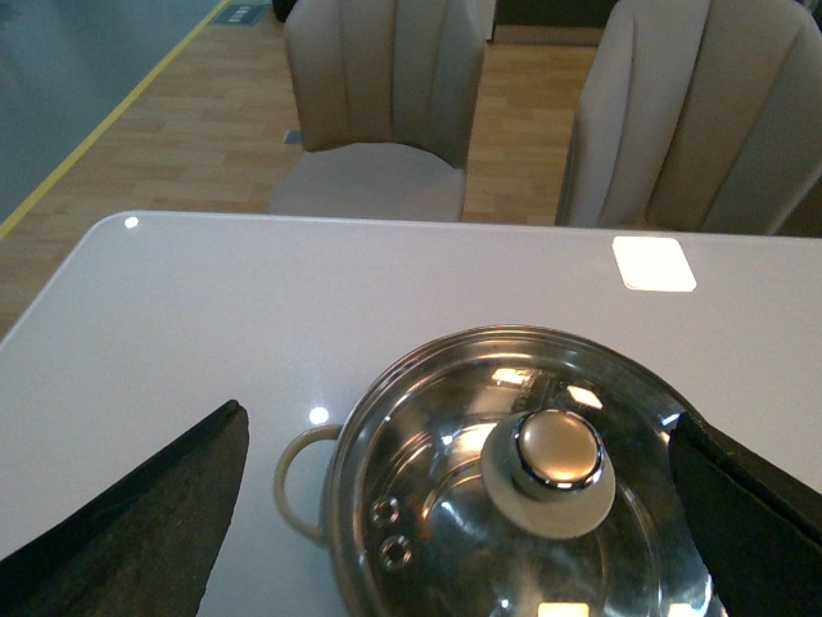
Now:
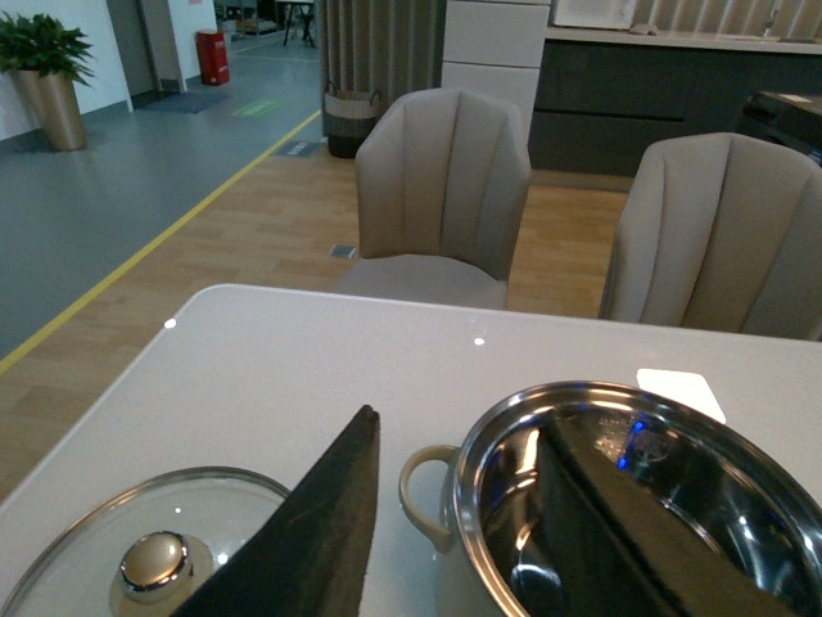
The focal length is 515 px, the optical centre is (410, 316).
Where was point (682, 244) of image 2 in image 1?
[651, 121]
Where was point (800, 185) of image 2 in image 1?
[788, 40]
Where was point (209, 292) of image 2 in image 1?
[108, 224]
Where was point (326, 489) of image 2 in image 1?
on the gripper
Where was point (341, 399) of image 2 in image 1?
[255, 343]
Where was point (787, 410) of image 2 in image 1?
[740, 320]
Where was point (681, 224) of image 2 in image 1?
[650, 97]
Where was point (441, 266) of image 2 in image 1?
[394, 155]
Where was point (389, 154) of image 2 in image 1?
[322, 26]
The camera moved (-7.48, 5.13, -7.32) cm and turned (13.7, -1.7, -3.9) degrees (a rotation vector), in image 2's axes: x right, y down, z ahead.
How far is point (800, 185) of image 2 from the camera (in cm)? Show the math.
Same point in image 1: (788, 40)
Lens distortion: small
With the camera's turn undone = (788, 40) rotated by (-13.7, 1.7, 3.9) degrees = (791, 203)
Parallax in y = 203 - 185 = 18 px
Pixels from centre = 203 - 316 = -113 px
Depth = (focal length * move down - pixels from centre * move ahead) / parallax = (515 * 5.13 - (-113) * (-7.32)) / 18 = (2641.95 - 827.16) / 18 = 1814.79 / 18 = 100.8 cm
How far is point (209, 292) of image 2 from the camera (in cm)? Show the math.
Same point in image 1: (108, 224)
Lens distortion: small
With the camera's turn undone = (108, 224) rotated by (-13.7, 1.7, 3.9) degrees = (136, 329)
Parallax in x = 136 - 209 = -73 px
Pixels from centre = 136 - 410 = -274 px
Depth = (focal length * move right - pixels from centre * move ahead) / parallax = (515 * (-7.48) - (-274) * (-7.32)) / (-73) = (-3852.2 - 2005.68) / (-73) = -5857.88 / (-73) = 80.2 cm
